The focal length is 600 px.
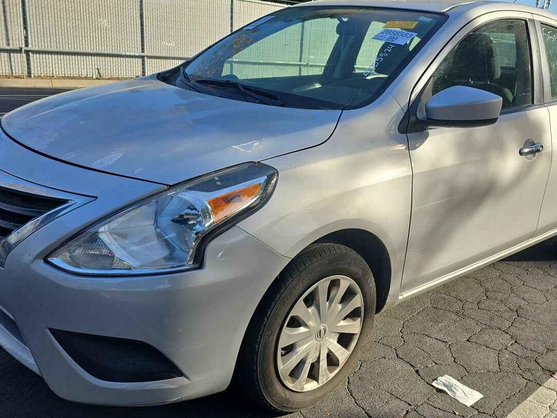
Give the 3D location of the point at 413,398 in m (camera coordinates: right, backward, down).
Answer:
(0.61, -2.67, 0.85)

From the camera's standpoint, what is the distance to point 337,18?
351cm

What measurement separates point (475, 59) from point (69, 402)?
2536 mm

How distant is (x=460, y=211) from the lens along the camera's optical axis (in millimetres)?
2914

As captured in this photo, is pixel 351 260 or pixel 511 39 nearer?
pixel 351 260

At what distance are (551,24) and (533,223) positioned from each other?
1.24 m

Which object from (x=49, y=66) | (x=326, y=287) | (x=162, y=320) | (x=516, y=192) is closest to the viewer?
(x=162, y=320)

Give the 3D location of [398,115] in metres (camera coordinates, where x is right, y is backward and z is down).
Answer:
(0.53, -2.64, -0.41)

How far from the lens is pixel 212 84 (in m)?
3.20

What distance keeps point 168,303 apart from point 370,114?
120cm

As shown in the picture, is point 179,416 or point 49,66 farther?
point 49,66

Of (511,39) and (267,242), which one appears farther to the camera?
(511,39)

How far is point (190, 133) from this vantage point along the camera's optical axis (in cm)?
242

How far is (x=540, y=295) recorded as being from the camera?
381 cm

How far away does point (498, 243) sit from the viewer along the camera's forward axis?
329 centimetres

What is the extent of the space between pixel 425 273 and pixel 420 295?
0.34 meters

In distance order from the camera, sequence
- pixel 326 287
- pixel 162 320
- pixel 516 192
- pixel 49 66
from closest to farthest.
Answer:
pixel 162 320 → pixel 326 287 → pixel 516 192 → pixel 49 66

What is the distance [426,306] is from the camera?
3576mm

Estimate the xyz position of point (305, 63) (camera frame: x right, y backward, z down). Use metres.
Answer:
(0.16, -3.45, -0.83)

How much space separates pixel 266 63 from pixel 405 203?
1455 mm

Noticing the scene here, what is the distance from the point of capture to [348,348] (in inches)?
103

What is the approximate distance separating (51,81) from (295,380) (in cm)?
1520

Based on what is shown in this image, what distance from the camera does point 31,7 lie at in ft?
51.5
